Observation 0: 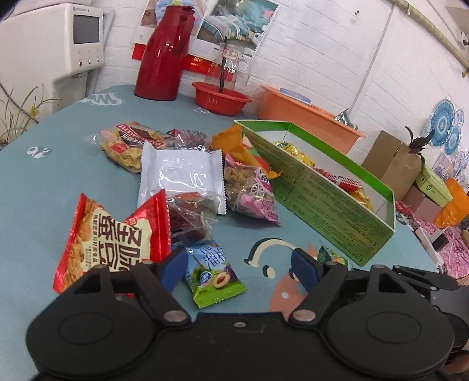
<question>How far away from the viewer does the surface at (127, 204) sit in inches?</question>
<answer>That's 8.1 in.</answer>
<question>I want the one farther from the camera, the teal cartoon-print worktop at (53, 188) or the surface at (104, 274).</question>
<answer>The teal cartoon-print worktop at (53, 188) lies farther out.</answer>
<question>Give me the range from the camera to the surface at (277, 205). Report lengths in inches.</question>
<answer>Roughly 11.8 in from the viewpoint.</answer>
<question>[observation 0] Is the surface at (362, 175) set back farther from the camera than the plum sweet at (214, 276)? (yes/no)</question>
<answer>yes</answer>
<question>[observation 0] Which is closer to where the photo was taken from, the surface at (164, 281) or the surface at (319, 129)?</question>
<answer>Pretty sure it's the surface at (164, 281).</answer>
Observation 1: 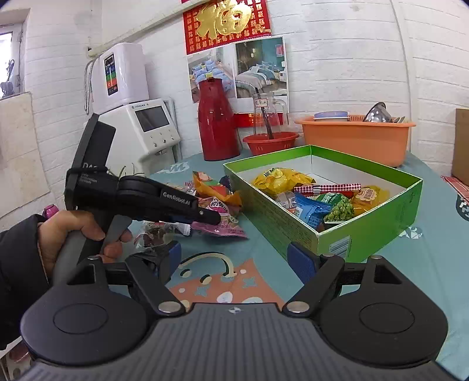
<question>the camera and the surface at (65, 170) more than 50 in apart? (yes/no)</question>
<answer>no</answer>
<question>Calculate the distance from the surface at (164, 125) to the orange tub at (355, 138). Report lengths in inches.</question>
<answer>28.9 in or so.</answer>
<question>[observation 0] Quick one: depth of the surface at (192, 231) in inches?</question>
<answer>6.8 in, roughly.</answer>
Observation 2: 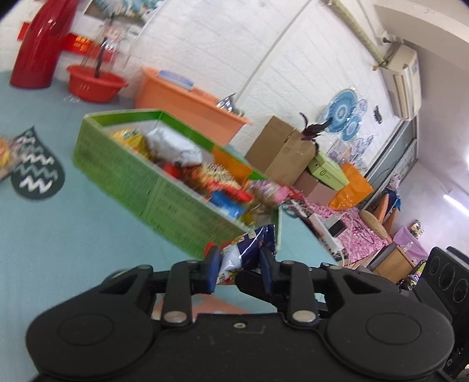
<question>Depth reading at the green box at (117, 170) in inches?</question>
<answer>8.4 in or so.</answer>
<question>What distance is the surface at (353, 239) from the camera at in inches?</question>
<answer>41.8 in or so.</answer>
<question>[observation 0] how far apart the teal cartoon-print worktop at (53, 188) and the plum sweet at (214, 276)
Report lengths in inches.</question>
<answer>Close to 8.0 in.</answer>
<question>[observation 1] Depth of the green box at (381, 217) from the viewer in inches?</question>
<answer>I'd estimate 7.6 in.</answer>
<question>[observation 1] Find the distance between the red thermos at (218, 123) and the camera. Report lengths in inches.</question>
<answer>The camera is 28.3 in from the red thermos at (218, 123).</answer>
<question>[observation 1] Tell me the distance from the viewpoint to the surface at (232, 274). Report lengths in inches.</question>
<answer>9.2 in or so.</answer>
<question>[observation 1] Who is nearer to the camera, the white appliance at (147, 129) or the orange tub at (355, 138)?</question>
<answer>Closer: the orange tub</answer>
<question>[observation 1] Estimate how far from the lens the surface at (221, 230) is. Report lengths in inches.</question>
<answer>It's 11.2 in away.</answer>
